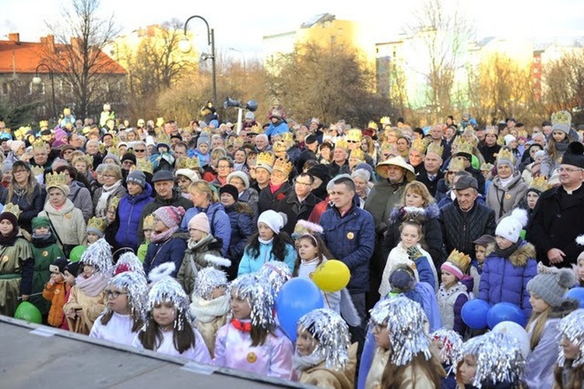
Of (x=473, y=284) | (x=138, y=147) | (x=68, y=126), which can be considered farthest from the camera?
(x=68, y=126)

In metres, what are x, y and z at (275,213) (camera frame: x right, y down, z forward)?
(-0.16, 0.19, 7.02)

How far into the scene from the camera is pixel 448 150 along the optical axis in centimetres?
1370

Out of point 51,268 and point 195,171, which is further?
point 195,171

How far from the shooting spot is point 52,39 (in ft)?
128

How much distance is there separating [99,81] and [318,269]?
3662 cm

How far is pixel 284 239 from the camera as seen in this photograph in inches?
278

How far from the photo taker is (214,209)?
789cm

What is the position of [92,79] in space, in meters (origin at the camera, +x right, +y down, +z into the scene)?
(-10.72, -6.14, 39.53)

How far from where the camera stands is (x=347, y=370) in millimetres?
4867

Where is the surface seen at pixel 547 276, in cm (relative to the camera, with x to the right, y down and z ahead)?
(195, 62, 562)

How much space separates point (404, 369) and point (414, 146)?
641cm

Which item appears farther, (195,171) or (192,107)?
(192,107)

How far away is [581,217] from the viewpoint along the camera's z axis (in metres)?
6.97

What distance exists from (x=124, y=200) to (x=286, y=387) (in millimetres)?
6294

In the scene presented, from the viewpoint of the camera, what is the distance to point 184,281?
275 inches

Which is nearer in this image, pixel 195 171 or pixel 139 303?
pixel 139 303

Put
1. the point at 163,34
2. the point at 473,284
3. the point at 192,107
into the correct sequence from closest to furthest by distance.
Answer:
the point at 473,284 → the point at 192,107 → the point at 163,34

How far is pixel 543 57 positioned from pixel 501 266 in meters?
79.0

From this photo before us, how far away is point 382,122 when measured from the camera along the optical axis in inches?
879

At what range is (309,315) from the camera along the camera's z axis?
488 centimetres

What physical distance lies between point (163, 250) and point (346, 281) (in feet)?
6.85

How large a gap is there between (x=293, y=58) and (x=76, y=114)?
542 inches
